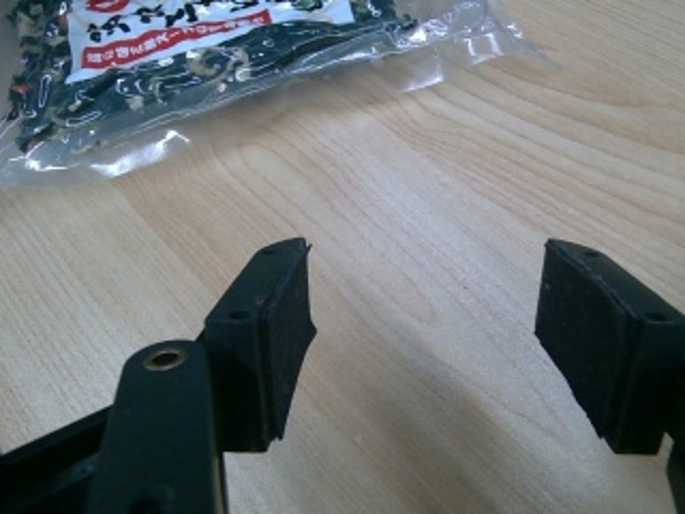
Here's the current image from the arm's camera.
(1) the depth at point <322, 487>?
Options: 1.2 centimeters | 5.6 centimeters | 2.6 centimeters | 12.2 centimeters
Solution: 12.2 centimeters
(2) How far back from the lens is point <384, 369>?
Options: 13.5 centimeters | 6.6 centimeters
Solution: 13.5 centimeters
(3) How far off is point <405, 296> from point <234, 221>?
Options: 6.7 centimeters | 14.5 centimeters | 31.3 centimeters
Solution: 6.7 centimeters
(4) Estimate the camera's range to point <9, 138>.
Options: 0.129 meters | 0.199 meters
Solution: 0.199 meters
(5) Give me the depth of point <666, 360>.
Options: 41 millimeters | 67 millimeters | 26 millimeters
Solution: 67 millimeters
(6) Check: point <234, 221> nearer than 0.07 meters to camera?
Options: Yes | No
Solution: No
